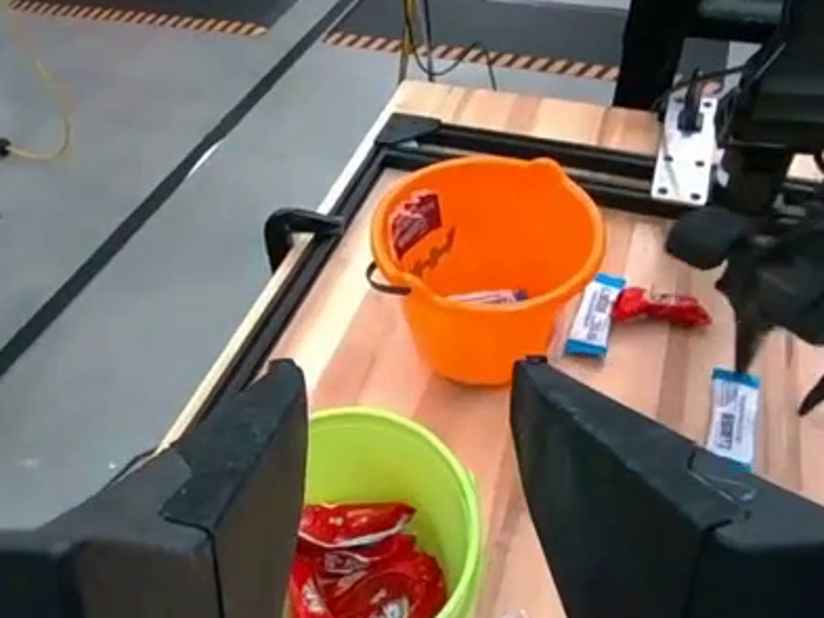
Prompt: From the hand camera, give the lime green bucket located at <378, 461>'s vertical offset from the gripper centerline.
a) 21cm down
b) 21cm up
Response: a)

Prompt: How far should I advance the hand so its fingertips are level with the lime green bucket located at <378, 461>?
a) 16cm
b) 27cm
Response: b)

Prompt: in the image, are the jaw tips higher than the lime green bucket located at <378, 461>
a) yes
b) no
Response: a)

